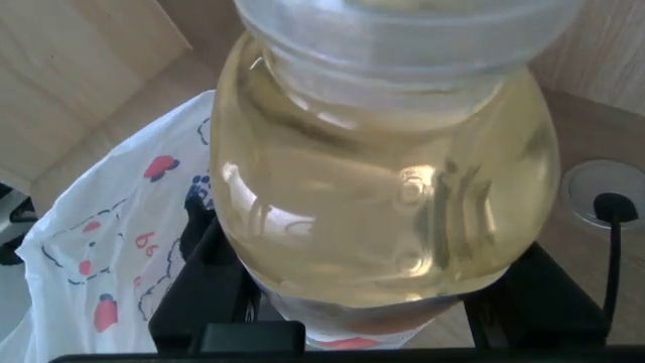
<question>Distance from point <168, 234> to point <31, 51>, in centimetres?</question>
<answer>35.9cm</answer>
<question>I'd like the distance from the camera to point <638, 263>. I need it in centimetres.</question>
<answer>22.8cm</answer>
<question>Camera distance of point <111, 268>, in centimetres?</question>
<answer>26.5cm</answer>
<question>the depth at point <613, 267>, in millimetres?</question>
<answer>229mm</answer>
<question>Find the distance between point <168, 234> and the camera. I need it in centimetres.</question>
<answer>29.2cm</answer>
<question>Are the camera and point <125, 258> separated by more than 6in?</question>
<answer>yes</answer>
